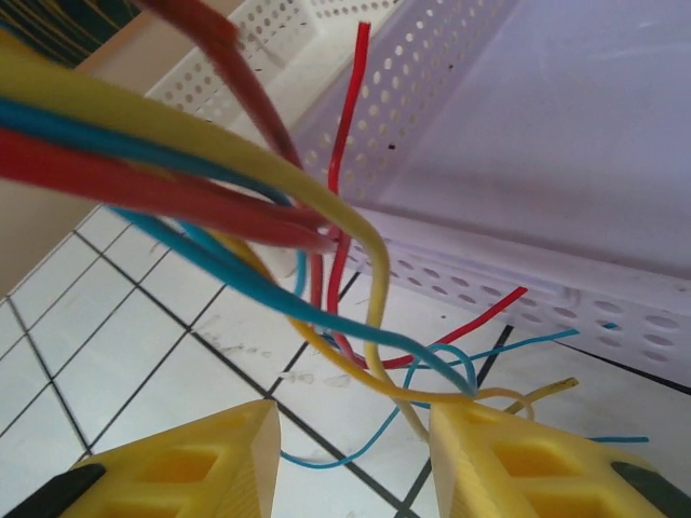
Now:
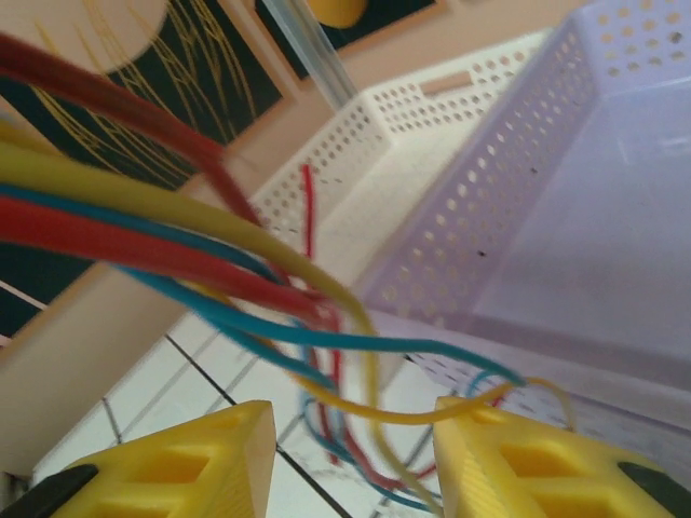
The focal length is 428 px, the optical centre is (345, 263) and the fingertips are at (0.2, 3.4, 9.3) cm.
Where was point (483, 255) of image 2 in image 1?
[392, 147]
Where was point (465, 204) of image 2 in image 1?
[379, 93]
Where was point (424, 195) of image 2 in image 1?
[336, 79]
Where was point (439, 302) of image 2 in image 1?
[347, 189]
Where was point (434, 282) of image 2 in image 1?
[343, 169]
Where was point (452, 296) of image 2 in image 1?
[360, 184]
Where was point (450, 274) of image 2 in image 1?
[359, 163]
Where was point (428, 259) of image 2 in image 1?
[337, 146]
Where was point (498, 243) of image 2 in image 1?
[408, 137]
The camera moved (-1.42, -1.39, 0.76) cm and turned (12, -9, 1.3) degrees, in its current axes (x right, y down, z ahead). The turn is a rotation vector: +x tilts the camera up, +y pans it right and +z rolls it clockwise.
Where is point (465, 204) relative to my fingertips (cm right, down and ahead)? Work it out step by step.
Same point in image 1: (379, 93)
Lens distortion: small
Corrected for the turn = (379, 93) rotated by (-12, 9, -1.3) degrees = (441, 186)
Disparity in x = 441 - 465 = -24 px
Pixels from centre = 441 - 345 = 96 px
Depth = (focal length * move right - pixels from centre * move ahead) / disparity = (428 * (-1.42) - 96 * 0.76) / (-24) = (-607.76 - 72.96) / (-24) = -680.72 / (-24) = 28.4 cm
Right of the camera = (x - centre x) * depth / focal length = (465 - 345) * 28.4 / 428 = 8.0 cm
Down from the camera = (y - centre y) * depth / focal length = (204 - 263) * 28.4 / 428 = -3.9 cm
From the fingertips = (right, down, depth) - fingertips = (8.0, -3.9, 28.4) - (0.2, 3.4, 9.3) = (7.8, -7.3, 19.1) cm
Is that point where the fingertips would close? no
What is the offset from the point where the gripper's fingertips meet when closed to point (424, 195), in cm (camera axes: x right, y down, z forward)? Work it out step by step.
Same point in image 1: (336, 79)
Lens distortion: small
Corrected for the turn = (336, 79) rotated by (-12, 9, -1.3) degrees = (399, 176)
Disparity in x = 399 - 424 = -25 px
Pixels from centre = 399 - 345 = 54 px
Depth = (focal length * move right - pixels from centre * move ahead) / disparity = (428 * (-1.42) - 54 * 0.76) / (-25) = (-607.76 - 41.04) / (-25) = -648.8 / (-25) = 26.0 cm
Right of the camera = (x - centre x) * depth / focal length = (424 - 345) * 26.0 / 428 = 4.8 cm
Down from the camera = (y - centre y) * depth / focal length = (195 - 263) * 26.0 / 428 = -4.1 cm
From the fingertips = (right, down, depth) - fingertips = (4.8, -4.1, 26.0) - (0.2, 3.4, 9.3) = (4.6, -7.5, 16.7) cm
Is that point where the fingertips would close? no
